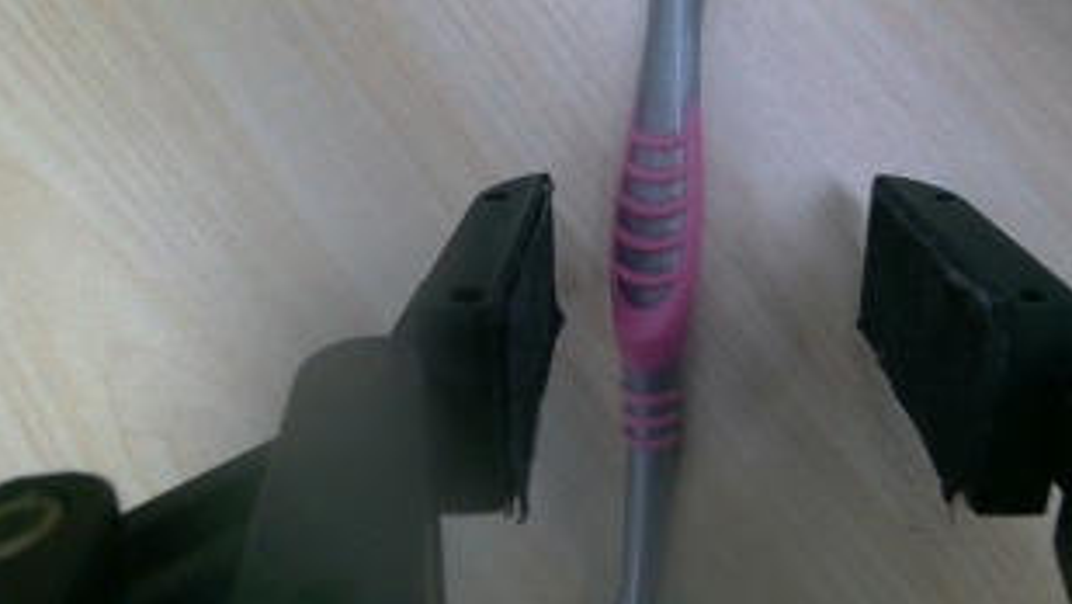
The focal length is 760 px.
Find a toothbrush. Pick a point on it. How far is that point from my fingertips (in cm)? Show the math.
Where the fingertips would meet: at (703, 248), depth: about 11.2 cm
Toothbrush: at (657, 203), depth: about 11.3 cm
Ahead = object depth - fingertip depth = 11.3 - 11.2 = 0.1 cm
Right of the fingertips: about -0.7 cm
Down from the fingertips: about -0.7 cm
Distance = sqrt(ahead^2 + right^2 + down^2) = sqrt(0.1^2 + (-0.7)^2 + (-0.7)^2) = 1.0 cm
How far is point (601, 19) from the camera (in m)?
0.118
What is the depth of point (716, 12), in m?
0.118
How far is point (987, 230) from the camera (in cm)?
8.0
